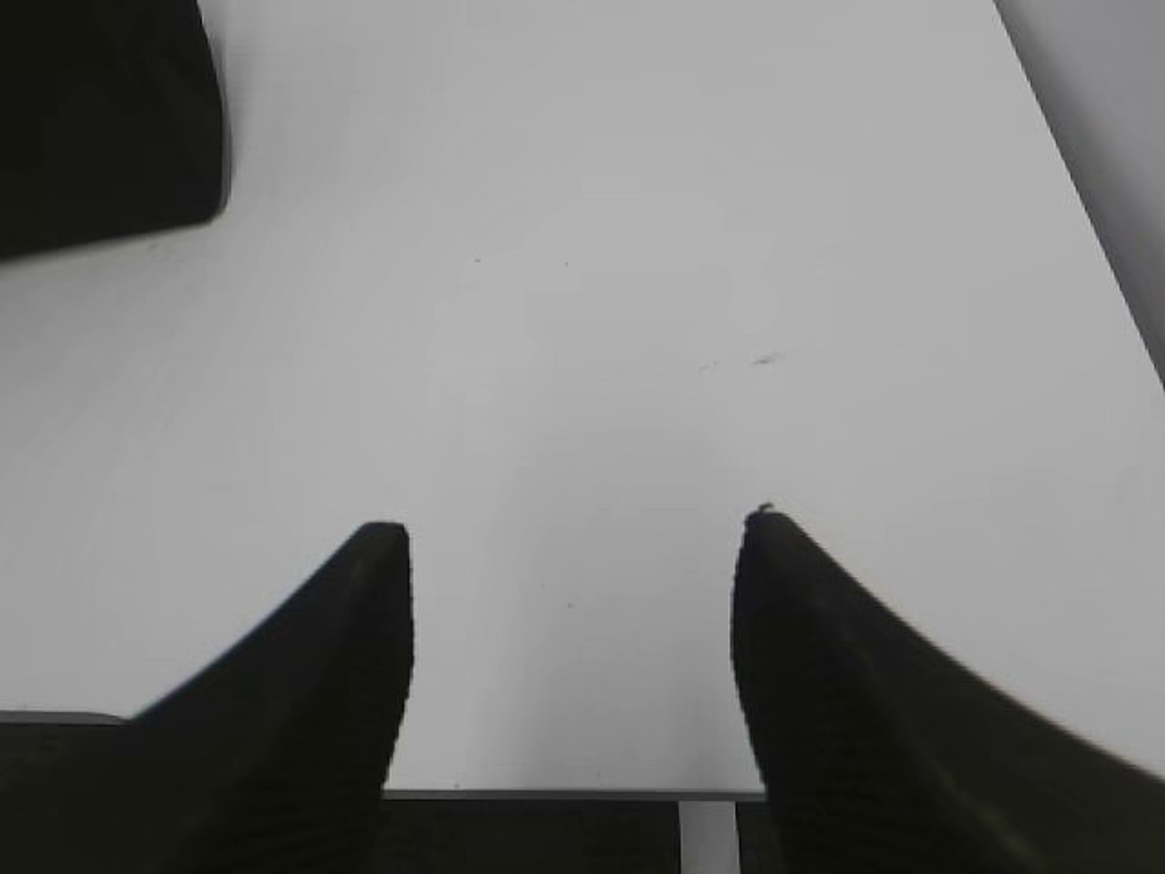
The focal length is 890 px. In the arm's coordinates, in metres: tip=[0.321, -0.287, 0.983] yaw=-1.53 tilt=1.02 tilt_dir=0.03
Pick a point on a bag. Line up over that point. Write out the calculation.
Bag: at (101, 128)
Going straight down, the gripper lands at: (558, 841)
Error right in the image: about -0.194 m
Error up in the image: about 0.266 m
Image right, in the arm's axes = (cos(yaw), sin(yaw)) = (cos(-1.53), sin(-1.53)) = (0.041, -0.999)
Image up, in the arm's axes = (-sin(yaw), cos(yaw)) = (0.999, 0.041)
Move = error right * image right + error up * image up = -0.194 * (0.041, -0.999) + 0.266 * (0.999, 0.041) = (0.258, 0.205) m
New position = tip + move = (0.321, -0.287) + (0.258, 0.205) = (0.579, -0.082) m
Length of the move = sqrt(0.258^2 + 0.205^2) = 0.330 m
Lined up already (within 0.02 m)? 0.330 >= 0.02, so no
